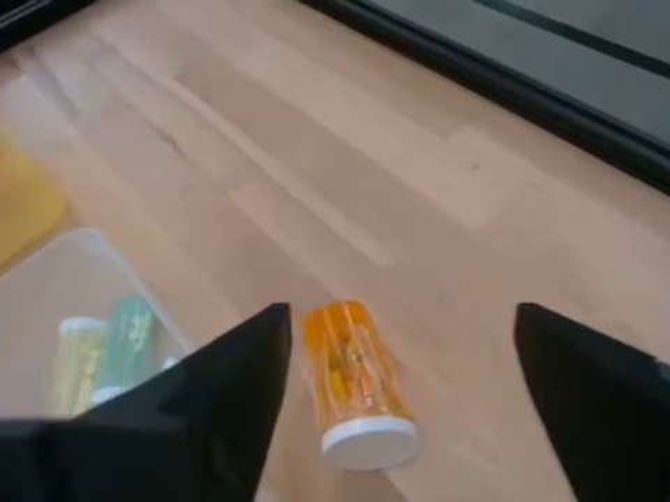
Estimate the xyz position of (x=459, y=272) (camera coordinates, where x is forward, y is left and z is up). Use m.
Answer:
(0.274, -0.077, -0.013)

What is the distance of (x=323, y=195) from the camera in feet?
1.064

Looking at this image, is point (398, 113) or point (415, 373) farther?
point (398, 113)

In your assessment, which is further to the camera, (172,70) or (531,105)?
(172,70)

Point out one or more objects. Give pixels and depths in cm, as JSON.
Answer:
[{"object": "orange medicine bottle", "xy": [351, 377], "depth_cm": 21.4}]

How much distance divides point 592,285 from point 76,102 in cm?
45.2

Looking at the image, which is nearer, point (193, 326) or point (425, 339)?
point (425, 339)

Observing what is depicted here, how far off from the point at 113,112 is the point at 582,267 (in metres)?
0.397

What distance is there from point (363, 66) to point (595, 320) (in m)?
0.274

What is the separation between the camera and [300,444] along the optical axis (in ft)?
0.785

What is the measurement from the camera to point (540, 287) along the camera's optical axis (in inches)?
10.25

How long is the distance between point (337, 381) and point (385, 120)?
8.51 inches

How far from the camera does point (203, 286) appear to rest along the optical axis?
302 millimetres

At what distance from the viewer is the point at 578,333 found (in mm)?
87

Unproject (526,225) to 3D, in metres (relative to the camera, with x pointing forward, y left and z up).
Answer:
(0.284, -0.123, 0.017)

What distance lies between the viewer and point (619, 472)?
69 millimetres

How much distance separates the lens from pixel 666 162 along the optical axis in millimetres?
277

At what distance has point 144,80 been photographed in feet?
1.413
